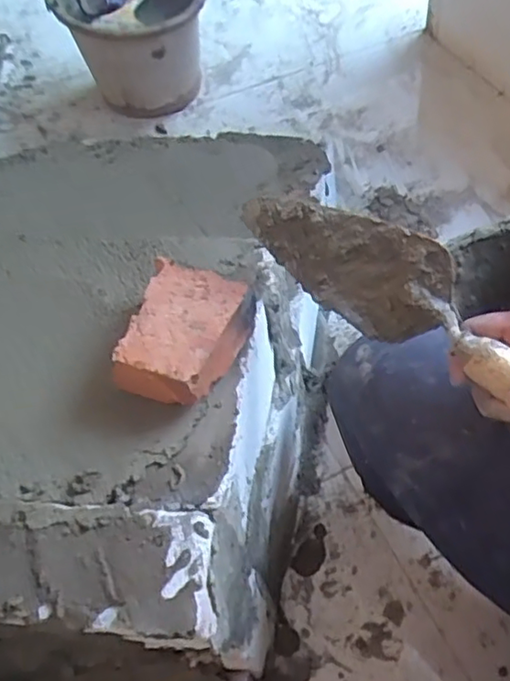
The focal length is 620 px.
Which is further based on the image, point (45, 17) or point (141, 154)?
point (45, 17)

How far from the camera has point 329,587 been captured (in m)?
0.685

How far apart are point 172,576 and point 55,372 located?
7.75 inches

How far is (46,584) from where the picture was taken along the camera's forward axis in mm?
407

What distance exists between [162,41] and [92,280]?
0.660m

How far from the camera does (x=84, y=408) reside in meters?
0.484

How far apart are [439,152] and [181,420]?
824mm

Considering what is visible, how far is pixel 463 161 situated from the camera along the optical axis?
1.057m

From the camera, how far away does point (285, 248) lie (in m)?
0.465

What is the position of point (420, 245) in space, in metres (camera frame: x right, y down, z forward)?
(0.122, -0.070, 0.445)

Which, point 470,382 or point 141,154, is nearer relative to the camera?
point 470,382

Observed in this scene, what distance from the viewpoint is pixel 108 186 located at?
88.8cm

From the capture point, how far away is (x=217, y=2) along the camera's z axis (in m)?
1.375

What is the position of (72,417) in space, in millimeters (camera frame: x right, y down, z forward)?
(-134, 57, 483)

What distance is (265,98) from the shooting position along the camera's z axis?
1.201 m

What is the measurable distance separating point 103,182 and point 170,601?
643mm

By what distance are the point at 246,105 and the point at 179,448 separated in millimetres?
919

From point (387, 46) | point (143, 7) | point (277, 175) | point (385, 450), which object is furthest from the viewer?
point (387, 46)

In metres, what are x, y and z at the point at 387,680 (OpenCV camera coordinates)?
(0.136, 0.347, 0.624)

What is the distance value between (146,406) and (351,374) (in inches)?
7.26

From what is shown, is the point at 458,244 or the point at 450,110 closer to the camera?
the point at 458,244

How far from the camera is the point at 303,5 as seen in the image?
1.367 m

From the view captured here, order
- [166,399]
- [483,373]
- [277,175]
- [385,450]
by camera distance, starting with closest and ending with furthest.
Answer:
[483,373] → [166,399] → [385,450] → [277,175]
